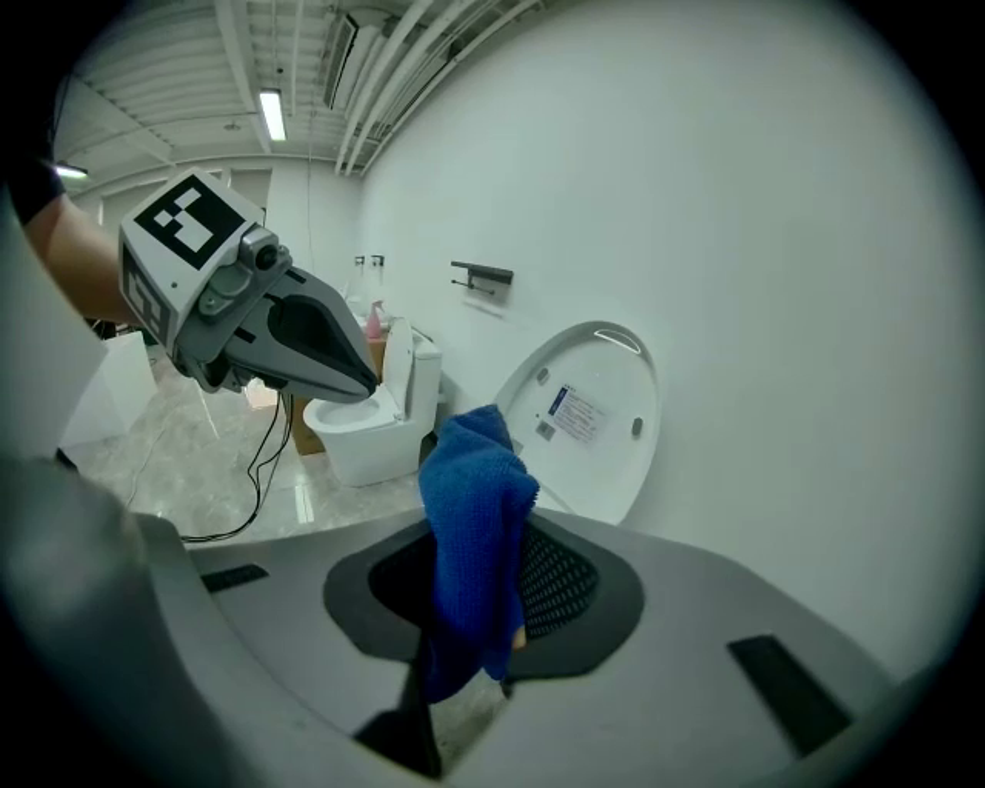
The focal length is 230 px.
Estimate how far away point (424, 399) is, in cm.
104.3
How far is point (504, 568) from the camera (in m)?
0.07
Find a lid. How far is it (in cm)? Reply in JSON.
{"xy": [397, 359], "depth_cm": 103.6}
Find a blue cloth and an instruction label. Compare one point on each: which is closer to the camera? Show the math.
Blue cloth: pixel (477, 488), depth ≈ 7.5 cm
Instruction label: pixel (576, 414), depth ≈ 57.0 cm
Depths: 7.5 < 57.0
Answer: blue cloth
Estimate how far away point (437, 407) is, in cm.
140.8
